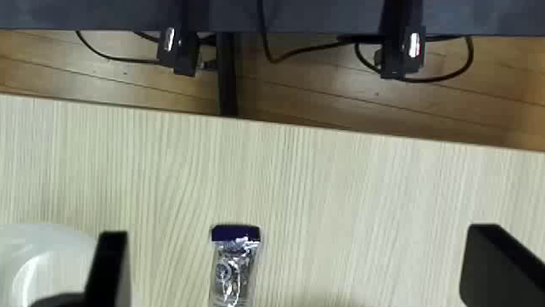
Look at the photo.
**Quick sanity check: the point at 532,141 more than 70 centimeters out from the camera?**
Yep.

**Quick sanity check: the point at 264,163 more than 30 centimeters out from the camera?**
Yep.

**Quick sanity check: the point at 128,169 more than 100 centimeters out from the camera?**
Nope.

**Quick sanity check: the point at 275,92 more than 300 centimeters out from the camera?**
Nope.

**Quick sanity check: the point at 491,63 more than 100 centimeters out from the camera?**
Yep.

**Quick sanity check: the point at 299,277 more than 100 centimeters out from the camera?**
Nope.

